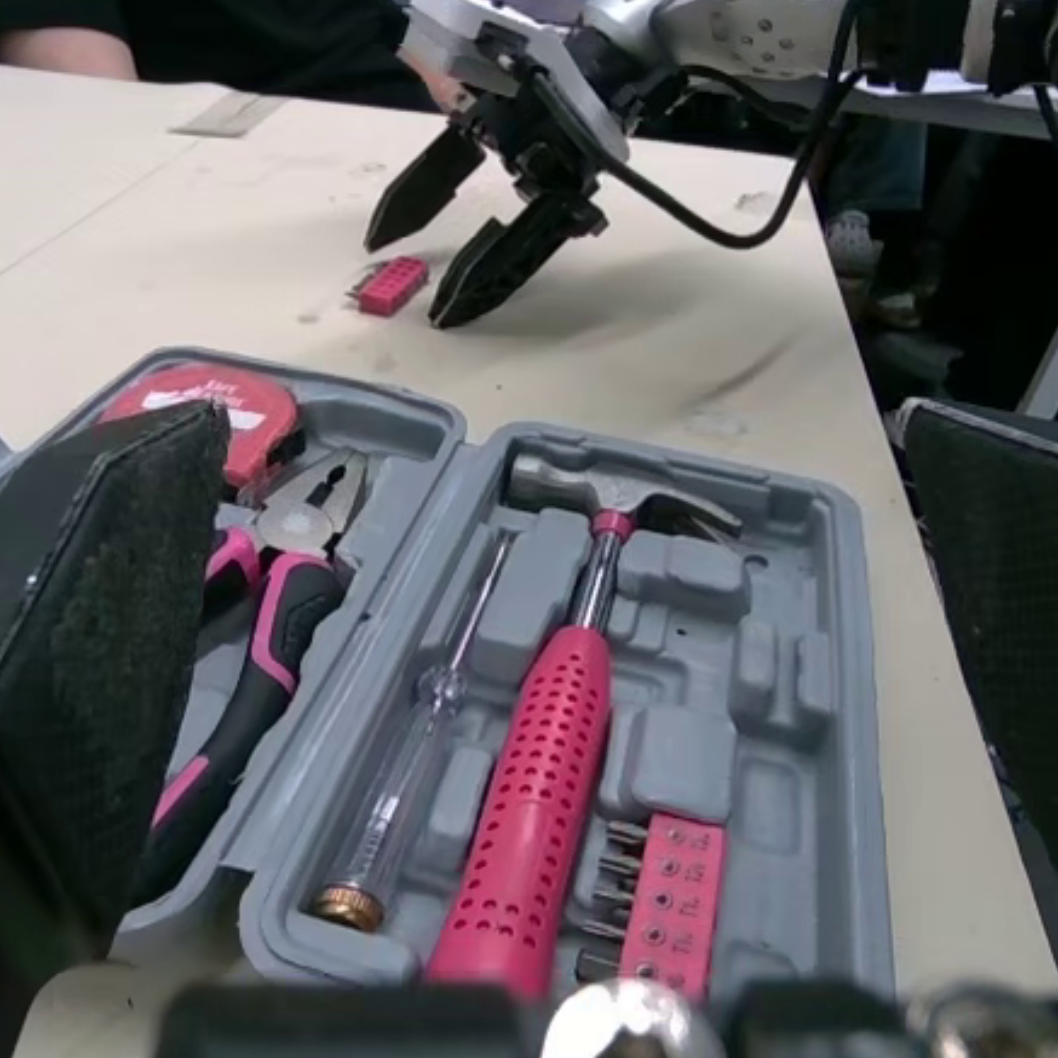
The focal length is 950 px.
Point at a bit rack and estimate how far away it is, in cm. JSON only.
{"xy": [652, 889], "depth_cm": 18.5}
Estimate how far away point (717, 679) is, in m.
0.24
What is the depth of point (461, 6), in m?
0.35
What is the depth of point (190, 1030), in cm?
4.6
